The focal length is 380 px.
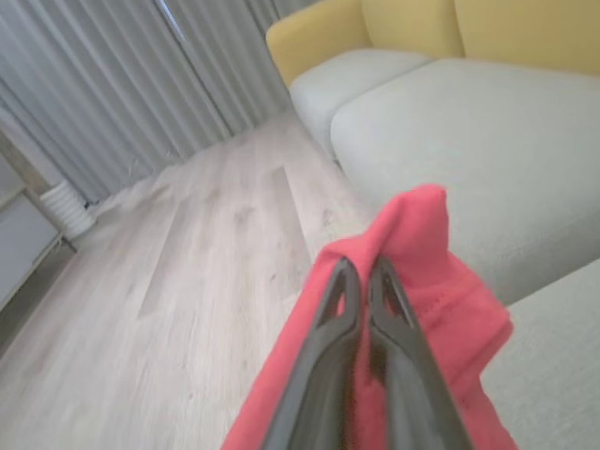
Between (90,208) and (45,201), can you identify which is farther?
(90,208)

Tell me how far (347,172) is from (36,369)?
1.453 metres

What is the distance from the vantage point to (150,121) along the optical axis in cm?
347.6

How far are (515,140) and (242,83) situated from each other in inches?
121.57

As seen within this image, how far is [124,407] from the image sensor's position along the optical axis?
46.31 inches

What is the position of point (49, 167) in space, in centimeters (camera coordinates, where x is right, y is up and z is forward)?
(-210.3, 48.9, 353.4)

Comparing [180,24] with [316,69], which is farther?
[180,24]

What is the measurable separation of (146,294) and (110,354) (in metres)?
0.316

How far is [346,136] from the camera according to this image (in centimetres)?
124.3

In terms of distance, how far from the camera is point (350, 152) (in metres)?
1.176

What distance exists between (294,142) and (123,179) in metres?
1.892

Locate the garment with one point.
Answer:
[443, 306]

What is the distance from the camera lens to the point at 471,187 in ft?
2.036

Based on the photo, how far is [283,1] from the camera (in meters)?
3.175

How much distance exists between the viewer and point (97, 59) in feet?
10.589

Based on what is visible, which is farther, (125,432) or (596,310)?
(125,432)

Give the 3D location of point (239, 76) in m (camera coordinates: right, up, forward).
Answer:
(-0.502, 1.271, 3.388)

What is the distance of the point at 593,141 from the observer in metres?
0.554
